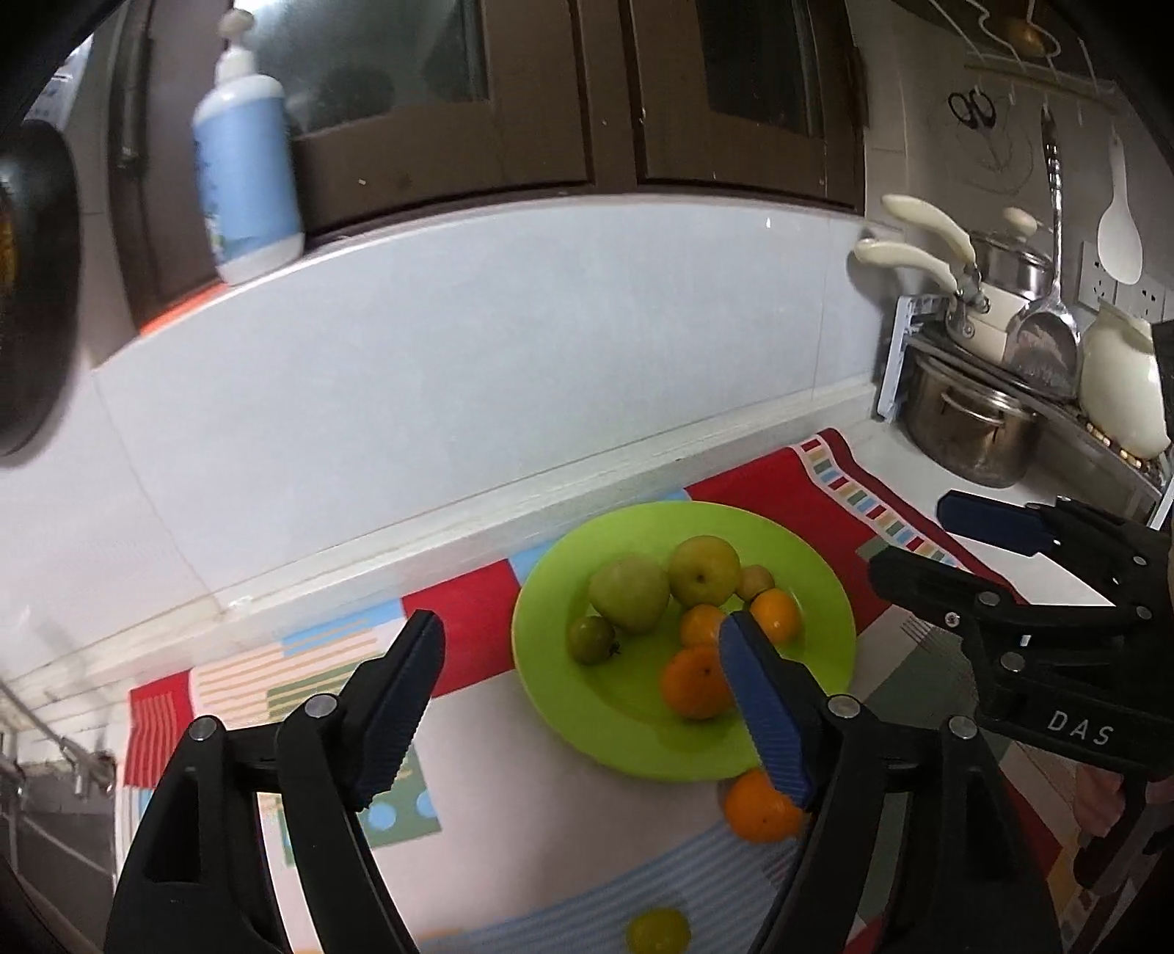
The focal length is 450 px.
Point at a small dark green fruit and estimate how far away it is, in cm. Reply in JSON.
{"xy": [591, 640], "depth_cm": 25.1}
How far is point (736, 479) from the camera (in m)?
0.38
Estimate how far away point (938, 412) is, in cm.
37.6
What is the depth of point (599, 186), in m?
0.29
